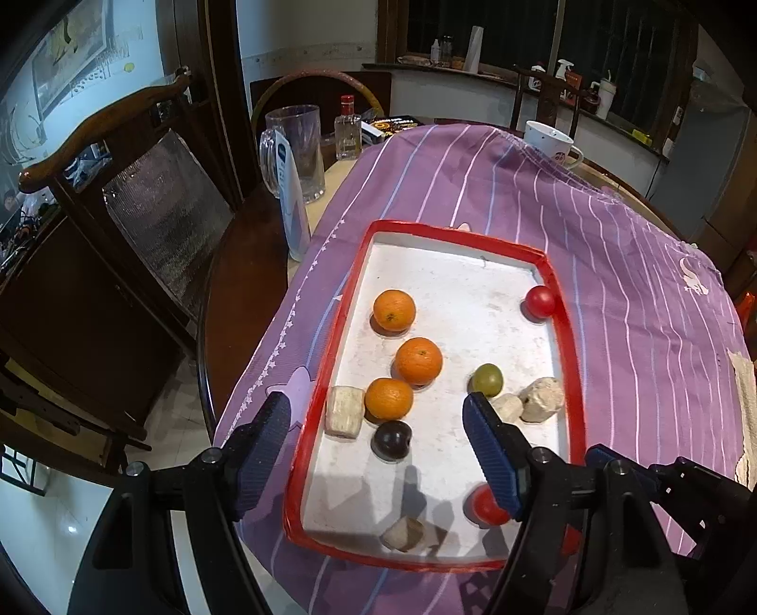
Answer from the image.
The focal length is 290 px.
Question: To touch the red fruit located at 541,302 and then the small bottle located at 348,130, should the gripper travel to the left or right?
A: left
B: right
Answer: A

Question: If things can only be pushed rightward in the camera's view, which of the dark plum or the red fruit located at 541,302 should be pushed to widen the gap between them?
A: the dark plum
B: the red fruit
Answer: B

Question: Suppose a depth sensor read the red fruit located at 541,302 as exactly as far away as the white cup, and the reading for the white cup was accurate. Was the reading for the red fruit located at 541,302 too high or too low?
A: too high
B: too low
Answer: A

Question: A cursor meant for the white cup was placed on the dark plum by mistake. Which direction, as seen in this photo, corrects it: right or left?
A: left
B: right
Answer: B

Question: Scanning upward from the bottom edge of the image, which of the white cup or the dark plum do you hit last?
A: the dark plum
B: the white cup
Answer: B

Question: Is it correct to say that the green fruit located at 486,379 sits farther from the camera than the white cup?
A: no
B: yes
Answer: A

